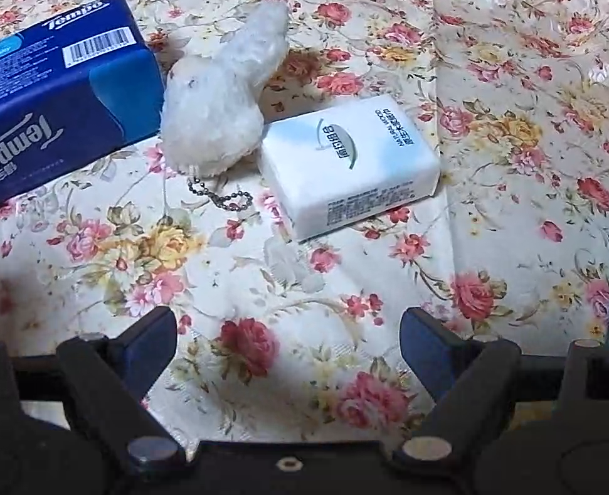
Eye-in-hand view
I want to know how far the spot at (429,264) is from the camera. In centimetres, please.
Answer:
~20.5 cm
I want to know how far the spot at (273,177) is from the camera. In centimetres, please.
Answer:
~20.4 cm
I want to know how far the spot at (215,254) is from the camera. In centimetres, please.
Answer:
~21.0 cm
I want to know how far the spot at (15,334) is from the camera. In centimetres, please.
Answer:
~18.7 cm
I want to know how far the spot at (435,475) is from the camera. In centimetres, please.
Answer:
~5.5 cm
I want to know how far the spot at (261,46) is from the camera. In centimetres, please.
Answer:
~20.9 cm
